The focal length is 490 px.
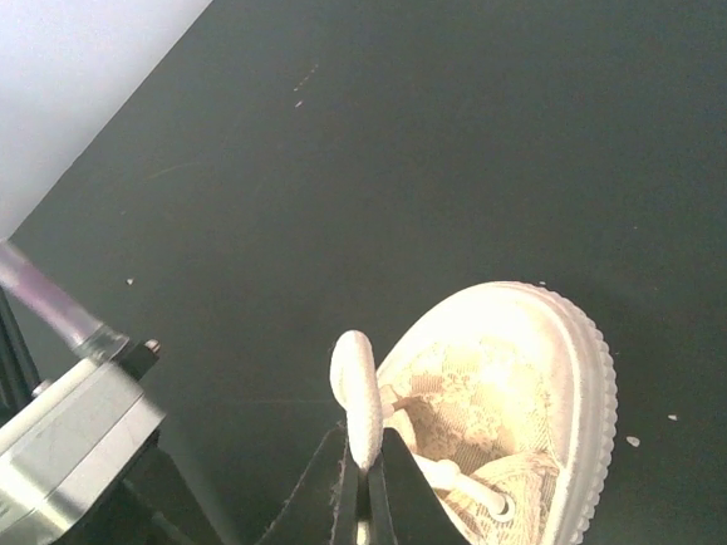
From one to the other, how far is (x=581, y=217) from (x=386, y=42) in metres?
0.228

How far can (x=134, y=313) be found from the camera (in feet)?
1.238

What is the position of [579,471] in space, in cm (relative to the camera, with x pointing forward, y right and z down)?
(16.0, 7.0, 6.5)

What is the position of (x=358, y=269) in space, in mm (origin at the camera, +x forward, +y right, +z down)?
(297, -3, -2)

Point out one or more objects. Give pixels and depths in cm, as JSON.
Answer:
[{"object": "shoe", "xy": [544, 393], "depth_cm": 17.4}]

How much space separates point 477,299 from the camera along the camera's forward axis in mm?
199

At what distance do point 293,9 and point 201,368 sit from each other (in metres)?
0.365

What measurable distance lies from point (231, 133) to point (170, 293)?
0.508 feet

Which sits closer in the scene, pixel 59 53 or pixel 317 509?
pixel 317 509

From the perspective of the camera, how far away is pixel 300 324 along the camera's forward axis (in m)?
0.297

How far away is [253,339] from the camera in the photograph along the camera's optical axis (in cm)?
30.9

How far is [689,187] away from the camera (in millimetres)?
232

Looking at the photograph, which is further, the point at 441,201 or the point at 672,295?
the point at 441,201

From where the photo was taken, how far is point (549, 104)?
0.952 feet

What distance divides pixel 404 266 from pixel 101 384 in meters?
0.181

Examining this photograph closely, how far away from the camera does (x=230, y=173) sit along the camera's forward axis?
1.324ft

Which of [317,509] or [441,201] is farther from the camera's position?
[441,201]

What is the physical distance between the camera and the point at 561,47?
306 millimetres
